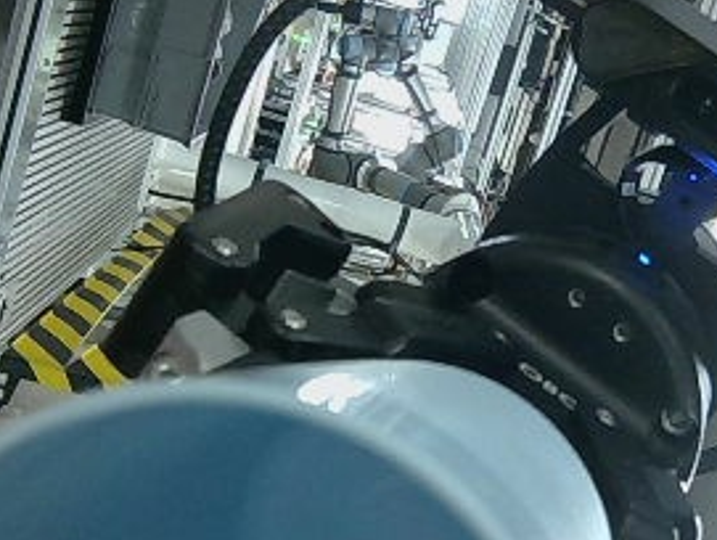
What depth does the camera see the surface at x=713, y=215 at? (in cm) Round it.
Roughly 28 centimetres from the viewpoint.

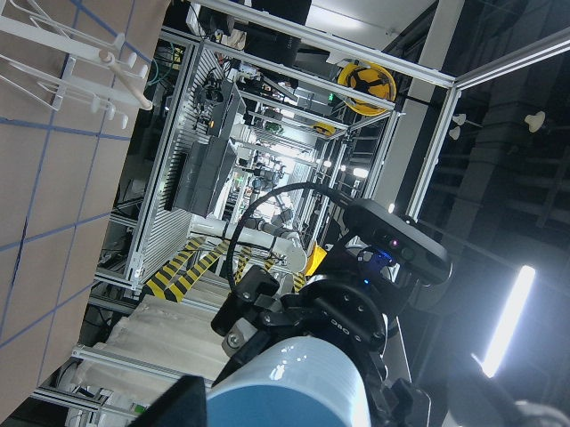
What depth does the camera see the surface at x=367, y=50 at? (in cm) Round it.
Roughly 125 centimetres from the viewpoint.

